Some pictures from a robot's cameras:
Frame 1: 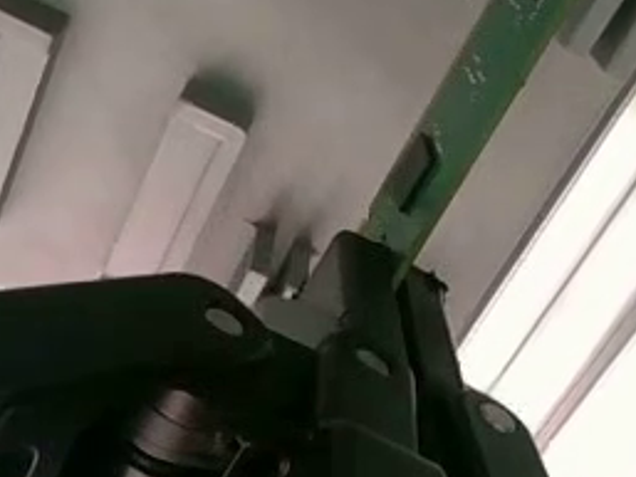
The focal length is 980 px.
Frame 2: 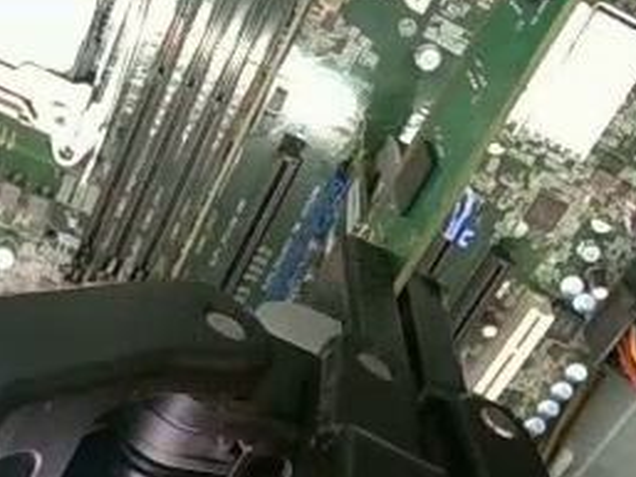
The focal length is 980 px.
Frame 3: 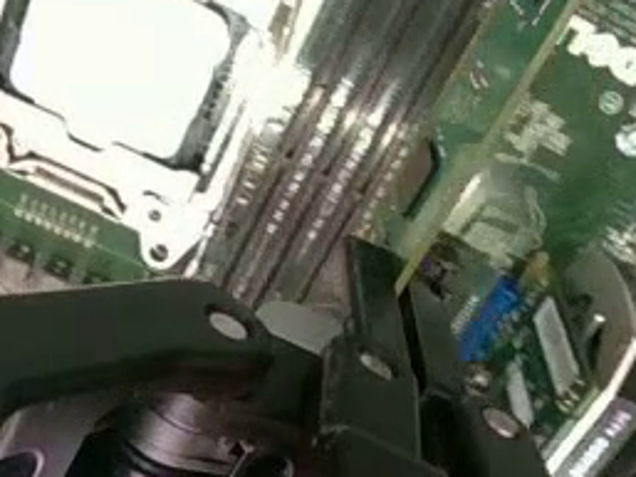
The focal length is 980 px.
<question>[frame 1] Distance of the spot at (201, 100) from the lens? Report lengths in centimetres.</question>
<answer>23.5</answer>
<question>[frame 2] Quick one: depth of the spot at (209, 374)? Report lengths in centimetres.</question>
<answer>11.0</answer>
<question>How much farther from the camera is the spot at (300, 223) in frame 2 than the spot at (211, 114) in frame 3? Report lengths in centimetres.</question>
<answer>10.1</answer>
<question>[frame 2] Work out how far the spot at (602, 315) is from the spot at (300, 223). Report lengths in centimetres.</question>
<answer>11.0</answer>
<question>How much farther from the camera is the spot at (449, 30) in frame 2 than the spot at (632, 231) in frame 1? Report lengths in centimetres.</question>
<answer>6.0</answer>
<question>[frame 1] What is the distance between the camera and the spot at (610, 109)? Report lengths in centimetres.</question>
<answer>24.1</answer>
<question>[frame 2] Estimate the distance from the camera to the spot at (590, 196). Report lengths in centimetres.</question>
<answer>33.5</answer>
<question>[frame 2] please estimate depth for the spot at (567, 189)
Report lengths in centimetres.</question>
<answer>33.4</answer>
